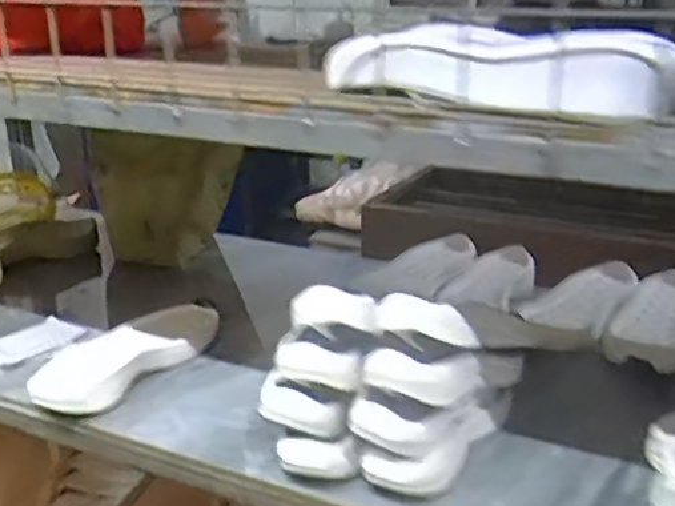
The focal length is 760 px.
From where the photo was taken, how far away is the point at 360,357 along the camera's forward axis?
0.732 metres

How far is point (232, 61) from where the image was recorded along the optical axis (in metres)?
0.664

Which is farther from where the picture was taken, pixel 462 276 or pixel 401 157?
pixel 462 276

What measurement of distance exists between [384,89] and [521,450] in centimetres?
44.9

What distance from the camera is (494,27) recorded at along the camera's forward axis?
544 millimetres

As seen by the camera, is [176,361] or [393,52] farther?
[176,361]

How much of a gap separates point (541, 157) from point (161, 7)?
35.9cm

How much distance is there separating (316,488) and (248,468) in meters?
0.088

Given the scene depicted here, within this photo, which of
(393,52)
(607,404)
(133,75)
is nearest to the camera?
(393,52)

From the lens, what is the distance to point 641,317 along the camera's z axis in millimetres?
1101

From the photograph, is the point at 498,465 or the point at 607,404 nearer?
the point at 498,465

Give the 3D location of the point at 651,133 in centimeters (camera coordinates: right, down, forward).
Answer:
(21.3, -8.1, 50.3)

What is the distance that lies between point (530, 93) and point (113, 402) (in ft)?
2.032

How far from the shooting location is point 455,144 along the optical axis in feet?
1.888

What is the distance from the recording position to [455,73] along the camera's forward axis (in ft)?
1.869

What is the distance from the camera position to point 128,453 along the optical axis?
2.833 ft

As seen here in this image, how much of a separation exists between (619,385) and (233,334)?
0.749 m

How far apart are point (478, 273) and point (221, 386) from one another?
51.9 cm

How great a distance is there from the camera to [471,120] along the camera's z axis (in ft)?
1.851

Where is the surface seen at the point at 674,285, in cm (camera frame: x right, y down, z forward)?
(53.0, 5.1, 116.6)

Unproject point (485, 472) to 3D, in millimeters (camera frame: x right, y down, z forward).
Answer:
(157, 232, 795)

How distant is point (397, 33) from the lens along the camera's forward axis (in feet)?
1.906

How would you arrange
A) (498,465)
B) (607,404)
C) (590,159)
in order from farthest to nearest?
(607,404), (498,465), (590,159)
